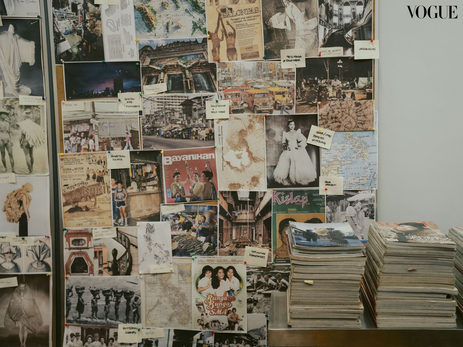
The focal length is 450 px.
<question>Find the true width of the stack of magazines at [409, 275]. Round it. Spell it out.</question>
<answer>Twenty-nine centimetres.</answer>
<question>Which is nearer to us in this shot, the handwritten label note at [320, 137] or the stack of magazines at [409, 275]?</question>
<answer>The stack of magazines.</answer>
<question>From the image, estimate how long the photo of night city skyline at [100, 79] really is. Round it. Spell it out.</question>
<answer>Thirty-one centimetres.</answer>
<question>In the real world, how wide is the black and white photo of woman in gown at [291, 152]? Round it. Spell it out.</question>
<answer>Twenty-one centimetres.</answer>
